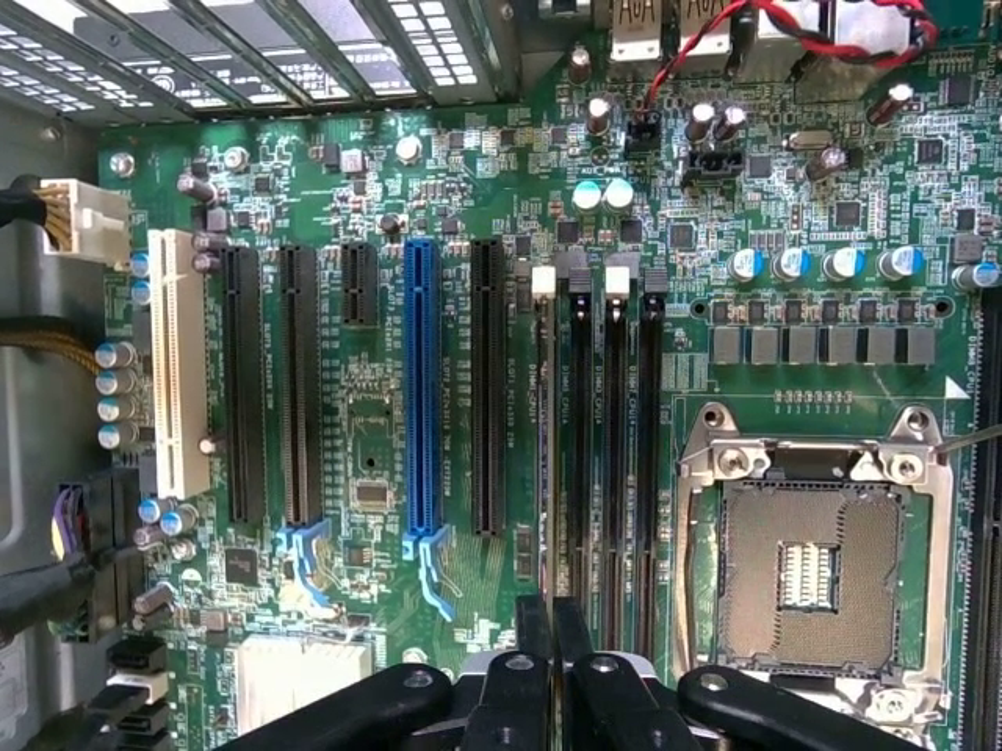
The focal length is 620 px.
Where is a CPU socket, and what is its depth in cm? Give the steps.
Location: (813, 565)
Opposite edges: (672, 561), (950, 573)
Span in the image = √((950 - 672)² + (573 - 561)²) = 278 px
Actual span ≈ 7.9 cm
Distance from the camera = focal length · actual span / span in the image = 620 · 7.9 / 278 = 17.6 cm
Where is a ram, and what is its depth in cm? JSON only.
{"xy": [544, 454], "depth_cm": 19.0}
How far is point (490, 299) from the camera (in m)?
0.186
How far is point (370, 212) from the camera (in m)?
0.197
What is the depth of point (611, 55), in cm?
16.7
